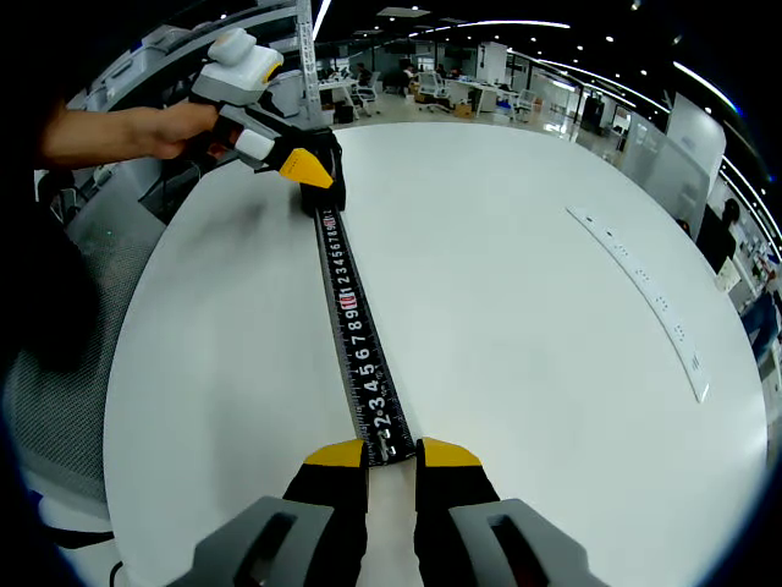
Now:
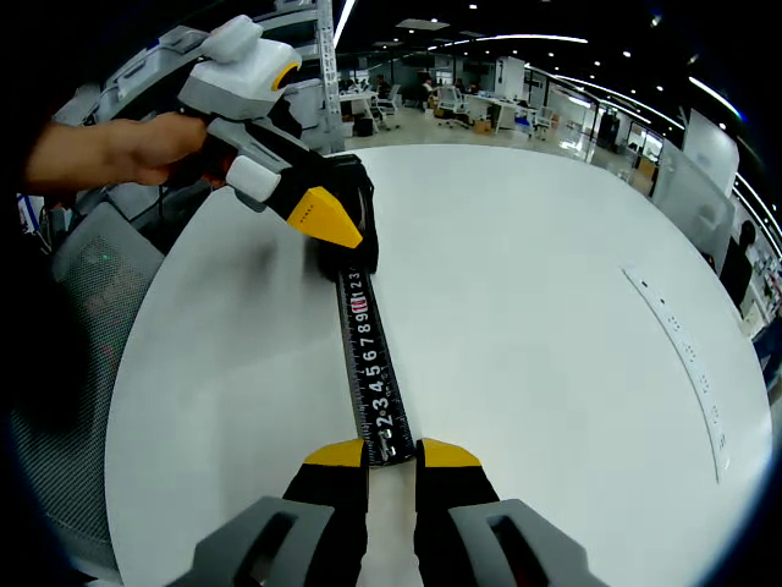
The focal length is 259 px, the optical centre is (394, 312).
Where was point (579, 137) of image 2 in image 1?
[563, 120]
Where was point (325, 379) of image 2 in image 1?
[305, 274]
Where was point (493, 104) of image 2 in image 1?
[474, 88]
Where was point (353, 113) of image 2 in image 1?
[334, 101]
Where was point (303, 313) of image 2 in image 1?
[290, 237]
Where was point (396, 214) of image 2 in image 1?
[365, 172]
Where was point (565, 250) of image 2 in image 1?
[509, 191]
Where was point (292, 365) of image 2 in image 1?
[280, 269]
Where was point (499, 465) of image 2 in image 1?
[442, 326]
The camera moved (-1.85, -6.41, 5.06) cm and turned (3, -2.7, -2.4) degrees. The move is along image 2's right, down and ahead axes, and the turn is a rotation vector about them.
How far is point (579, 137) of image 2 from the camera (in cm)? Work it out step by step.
Same point in image 1: (563, 120)
Lens distortion: too large to triangulate
Estimated depth ≈ 323.9 cm
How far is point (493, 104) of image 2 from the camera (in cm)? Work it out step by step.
Same point in image 1: (474, 88)
Lens distortion: too large to triangulate
Estimated depth ≈ 322.7 cm
